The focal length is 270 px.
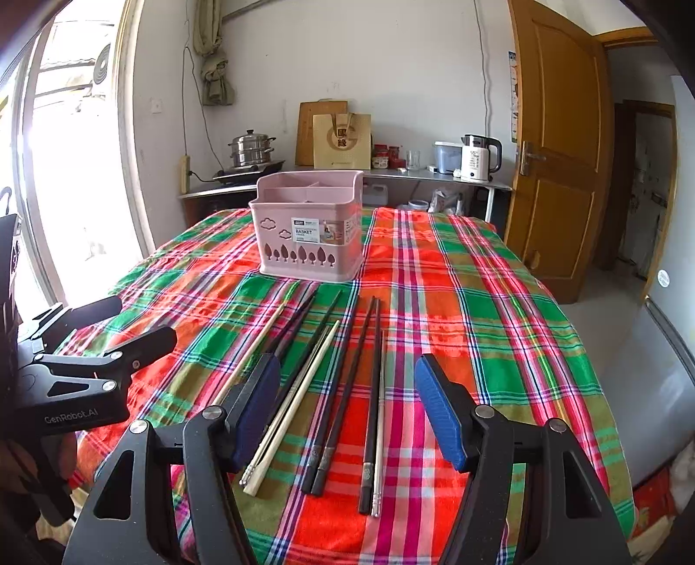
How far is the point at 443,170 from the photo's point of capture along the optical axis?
4.331 ft

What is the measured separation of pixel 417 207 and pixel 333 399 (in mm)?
1507

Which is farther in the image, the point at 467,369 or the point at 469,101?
the point at 469,101

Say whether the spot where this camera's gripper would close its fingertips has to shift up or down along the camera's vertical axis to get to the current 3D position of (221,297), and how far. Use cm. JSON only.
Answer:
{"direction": "up", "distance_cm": 2.9}

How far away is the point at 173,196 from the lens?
126.8 centimetres

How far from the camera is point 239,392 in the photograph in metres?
0.08

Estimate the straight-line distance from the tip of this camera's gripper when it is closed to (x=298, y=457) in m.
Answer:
0.10

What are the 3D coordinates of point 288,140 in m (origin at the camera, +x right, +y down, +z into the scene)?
(-0.379, -0.995, 1.535)

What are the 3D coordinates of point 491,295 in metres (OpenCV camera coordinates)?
(0.196, 0.005, 0.322)

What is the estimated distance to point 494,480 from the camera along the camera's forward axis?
0.147ft

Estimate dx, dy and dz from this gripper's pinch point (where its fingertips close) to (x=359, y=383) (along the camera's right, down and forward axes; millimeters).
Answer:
(11, 42, 91)

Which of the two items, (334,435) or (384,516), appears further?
(334,435)

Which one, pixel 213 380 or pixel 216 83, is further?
pixel 216 83

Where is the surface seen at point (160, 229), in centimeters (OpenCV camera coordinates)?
(-105.7, -35.4, 123.2)

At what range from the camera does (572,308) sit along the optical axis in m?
1.38

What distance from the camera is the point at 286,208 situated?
329mm

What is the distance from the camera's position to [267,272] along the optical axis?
1.283ft

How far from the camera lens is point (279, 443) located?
171mm

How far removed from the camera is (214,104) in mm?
1355

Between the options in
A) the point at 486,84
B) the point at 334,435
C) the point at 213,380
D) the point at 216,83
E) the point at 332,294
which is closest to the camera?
the point at 334,435

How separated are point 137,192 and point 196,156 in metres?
0.49

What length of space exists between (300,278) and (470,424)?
0.33 metres

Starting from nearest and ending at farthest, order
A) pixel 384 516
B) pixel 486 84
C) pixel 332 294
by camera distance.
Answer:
1. pixel 384 516
2. pixel 332 294
3. pixel 486 84

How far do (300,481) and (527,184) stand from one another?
1.49m

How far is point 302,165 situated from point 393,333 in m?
1.54

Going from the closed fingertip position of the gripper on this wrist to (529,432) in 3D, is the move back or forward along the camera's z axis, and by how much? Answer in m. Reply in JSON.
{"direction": "back", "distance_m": 0.067}

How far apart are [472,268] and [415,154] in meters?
1.28
